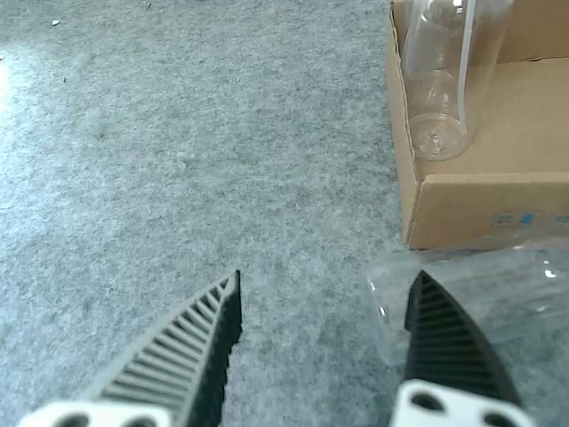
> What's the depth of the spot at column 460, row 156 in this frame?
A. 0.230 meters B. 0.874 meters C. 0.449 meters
A
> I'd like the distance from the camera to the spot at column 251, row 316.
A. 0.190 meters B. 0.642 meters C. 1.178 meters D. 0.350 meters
A
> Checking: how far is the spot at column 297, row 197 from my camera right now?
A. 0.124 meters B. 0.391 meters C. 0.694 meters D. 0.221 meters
D
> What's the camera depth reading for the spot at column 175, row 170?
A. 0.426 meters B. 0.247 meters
B
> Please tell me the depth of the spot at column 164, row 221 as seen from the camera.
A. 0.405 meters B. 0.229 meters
B
